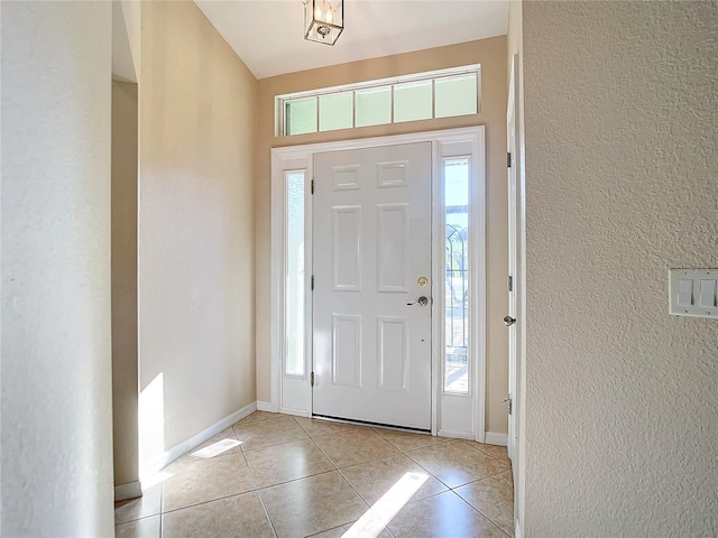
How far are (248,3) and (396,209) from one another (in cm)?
156

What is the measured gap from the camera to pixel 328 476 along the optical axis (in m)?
2.02

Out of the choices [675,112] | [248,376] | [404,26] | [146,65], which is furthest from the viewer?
[248,376]

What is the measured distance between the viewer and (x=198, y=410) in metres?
2.38

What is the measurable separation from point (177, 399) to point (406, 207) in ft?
6.06

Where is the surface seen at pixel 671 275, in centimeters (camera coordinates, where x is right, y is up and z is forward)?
(92, -2, 111)

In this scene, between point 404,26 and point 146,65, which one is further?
point 404,26

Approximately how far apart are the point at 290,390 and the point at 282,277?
864 mm

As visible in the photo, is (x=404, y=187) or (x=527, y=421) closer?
(x=527, y=421)

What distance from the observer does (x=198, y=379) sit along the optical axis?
2377mm

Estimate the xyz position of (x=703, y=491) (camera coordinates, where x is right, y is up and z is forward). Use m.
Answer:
(0.99, -0.64, 1.09)

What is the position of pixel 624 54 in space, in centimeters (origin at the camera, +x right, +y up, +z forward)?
(81, 66, 116)

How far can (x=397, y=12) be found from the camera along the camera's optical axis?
2.28 meters

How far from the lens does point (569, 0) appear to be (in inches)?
48.4

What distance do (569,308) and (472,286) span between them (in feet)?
3.94

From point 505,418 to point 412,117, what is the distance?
2051 millimetres

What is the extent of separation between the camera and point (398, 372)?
2.59m

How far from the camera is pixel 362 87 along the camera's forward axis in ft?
8.82

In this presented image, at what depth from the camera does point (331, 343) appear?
2.76m

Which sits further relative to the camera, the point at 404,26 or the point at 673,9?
the point at 404,26

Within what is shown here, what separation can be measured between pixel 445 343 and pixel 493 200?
972 millimetres

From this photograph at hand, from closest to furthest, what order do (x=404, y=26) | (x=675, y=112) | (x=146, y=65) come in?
1. (x=675, y=112)
2. (x=146, y=65)
3. (x=404, y=26)

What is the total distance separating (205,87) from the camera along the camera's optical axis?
2.42m
